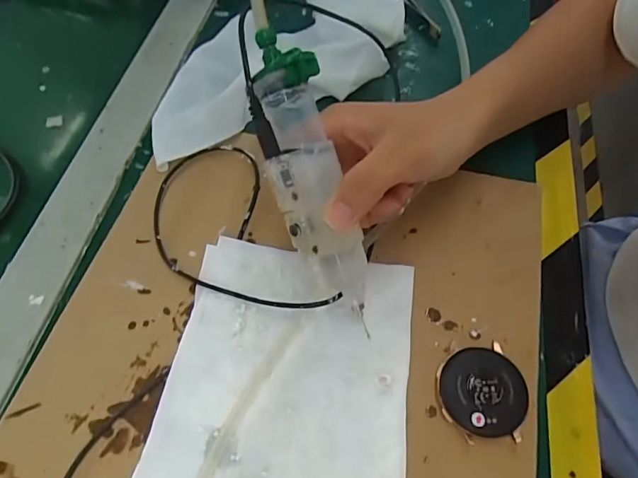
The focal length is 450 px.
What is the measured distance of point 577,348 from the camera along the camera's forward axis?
0.24 metres

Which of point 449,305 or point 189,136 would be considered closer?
point 449,305

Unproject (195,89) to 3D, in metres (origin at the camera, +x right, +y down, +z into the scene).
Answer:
(-0.094, -0.113, 0.337)

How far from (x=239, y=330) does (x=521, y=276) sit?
16.5cm

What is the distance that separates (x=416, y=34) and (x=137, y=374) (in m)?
0.34

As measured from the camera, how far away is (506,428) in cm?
21.4

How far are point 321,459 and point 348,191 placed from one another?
129 millimetres

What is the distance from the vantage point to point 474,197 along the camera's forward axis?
28.9 cm

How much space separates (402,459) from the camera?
0.21 m

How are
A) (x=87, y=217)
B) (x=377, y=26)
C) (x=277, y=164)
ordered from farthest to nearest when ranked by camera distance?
(x=377, y=26)
(x=87, y=217)
(x=277, y=164)

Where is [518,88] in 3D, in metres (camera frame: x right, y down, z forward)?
(0.120, -0.091, 0.269)

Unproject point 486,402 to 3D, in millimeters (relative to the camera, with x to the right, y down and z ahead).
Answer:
(82, 80, 218)

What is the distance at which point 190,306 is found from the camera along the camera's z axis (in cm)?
25.9

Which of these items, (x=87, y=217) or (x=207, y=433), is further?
(x=87, y=217)

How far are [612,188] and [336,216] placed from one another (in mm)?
1247

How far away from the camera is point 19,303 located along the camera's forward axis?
10.27 inches

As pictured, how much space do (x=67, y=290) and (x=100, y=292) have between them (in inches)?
0.85

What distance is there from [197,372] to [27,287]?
12.1cm

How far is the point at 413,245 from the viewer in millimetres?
274

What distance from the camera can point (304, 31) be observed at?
1.261ft

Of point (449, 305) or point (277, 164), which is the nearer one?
point (277, 164)

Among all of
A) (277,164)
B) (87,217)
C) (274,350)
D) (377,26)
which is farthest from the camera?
(377,26)

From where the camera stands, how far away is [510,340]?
0.24 meters
